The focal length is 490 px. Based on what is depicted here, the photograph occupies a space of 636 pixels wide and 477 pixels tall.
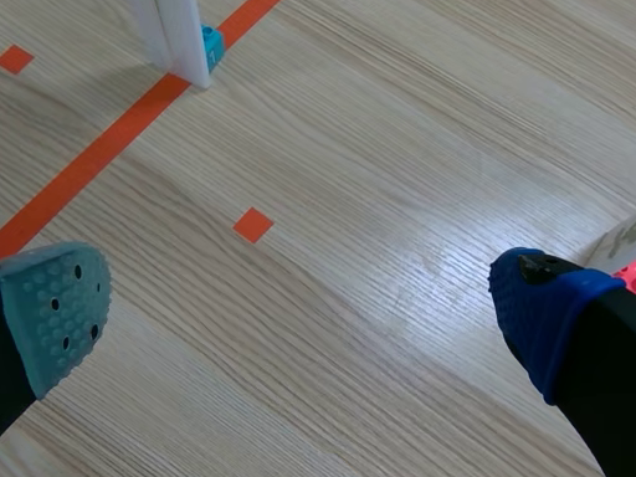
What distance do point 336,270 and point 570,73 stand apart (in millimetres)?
262

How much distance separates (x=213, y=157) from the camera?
347mm

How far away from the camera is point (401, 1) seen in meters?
0.410

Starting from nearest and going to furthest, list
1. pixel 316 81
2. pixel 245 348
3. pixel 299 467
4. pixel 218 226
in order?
pixel 299 467, pixel 245 348, pixel 218 226, pixel 316 81

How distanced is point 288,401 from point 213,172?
0.163 meters

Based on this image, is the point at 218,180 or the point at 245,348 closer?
the point at 245,348

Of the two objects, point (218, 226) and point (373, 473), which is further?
point (218, 226)

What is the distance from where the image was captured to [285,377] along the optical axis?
295mm

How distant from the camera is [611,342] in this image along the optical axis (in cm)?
7.5

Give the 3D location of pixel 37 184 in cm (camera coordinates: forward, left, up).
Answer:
(33.3, 18.7, 3.6)

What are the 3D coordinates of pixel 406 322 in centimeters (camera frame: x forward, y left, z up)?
(31.0, -5.7, -5.4)

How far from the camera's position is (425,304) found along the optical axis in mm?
315

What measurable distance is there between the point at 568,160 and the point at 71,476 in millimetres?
390

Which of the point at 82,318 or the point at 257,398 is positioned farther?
the point at 257,398

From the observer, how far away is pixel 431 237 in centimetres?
33.3

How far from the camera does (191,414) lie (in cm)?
28.5

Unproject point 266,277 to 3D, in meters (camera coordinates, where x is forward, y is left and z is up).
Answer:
(0.317, 0.033, -0.025)

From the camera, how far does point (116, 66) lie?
0.371 m

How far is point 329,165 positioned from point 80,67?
0.199 meters

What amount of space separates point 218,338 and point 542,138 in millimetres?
280

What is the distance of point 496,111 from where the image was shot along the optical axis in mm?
375

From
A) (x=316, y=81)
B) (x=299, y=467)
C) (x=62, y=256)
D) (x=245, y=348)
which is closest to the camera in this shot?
(x=62, y=256)

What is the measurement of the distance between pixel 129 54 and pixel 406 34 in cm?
21.7
